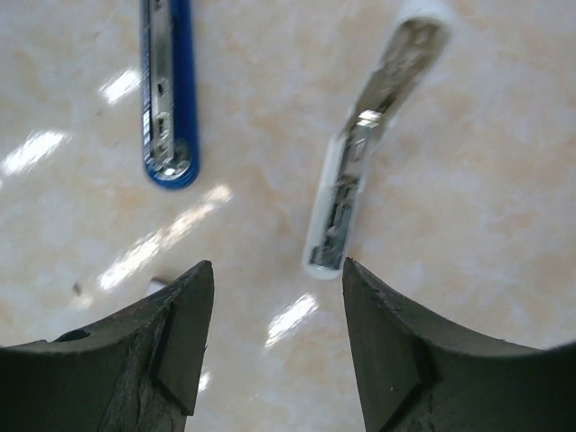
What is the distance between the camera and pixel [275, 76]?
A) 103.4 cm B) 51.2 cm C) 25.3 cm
C
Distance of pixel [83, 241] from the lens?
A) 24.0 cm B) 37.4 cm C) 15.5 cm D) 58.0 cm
A
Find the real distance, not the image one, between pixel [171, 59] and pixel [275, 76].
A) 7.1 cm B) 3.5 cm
A
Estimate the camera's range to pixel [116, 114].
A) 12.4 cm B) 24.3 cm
B
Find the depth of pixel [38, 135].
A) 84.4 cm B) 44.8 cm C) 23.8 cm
C
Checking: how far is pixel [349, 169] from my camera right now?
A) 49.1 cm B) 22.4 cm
B
